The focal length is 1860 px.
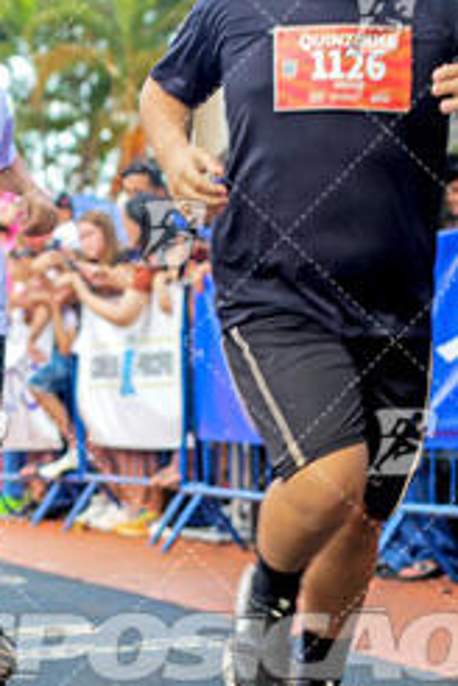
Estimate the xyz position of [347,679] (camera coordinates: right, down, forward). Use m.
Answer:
(0.35, 0.98, 5.39)

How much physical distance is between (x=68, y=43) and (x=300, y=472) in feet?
90.3

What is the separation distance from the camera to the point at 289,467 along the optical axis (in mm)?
3788

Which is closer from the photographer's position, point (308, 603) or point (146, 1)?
point (308, 603)

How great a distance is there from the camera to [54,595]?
316 inches

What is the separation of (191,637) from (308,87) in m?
2.97

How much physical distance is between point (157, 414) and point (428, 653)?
194 inches

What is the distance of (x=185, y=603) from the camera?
760 centimetres

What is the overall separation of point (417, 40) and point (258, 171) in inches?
17.0

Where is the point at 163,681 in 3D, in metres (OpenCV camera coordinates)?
(-0.19, 0.98, 5.30)

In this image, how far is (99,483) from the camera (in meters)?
12.2

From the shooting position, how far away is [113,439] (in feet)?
37.6

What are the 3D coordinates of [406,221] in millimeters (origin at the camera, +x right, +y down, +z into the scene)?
(369, -251, 3918)

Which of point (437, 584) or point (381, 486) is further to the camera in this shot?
point (437, 584)

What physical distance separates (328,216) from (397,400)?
0.42 m

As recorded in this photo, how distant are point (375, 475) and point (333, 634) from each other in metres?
0.36

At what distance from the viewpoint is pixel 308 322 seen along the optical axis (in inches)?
152

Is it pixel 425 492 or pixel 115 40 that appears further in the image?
pixel 115 40

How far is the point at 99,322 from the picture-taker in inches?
461

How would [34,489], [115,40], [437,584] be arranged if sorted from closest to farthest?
[437,584]
[34,489]
[115,40]

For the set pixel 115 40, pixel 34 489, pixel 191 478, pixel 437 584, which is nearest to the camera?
pixel 437 584

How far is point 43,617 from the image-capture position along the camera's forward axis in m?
7.07

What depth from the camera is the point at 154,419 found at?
35.4ft
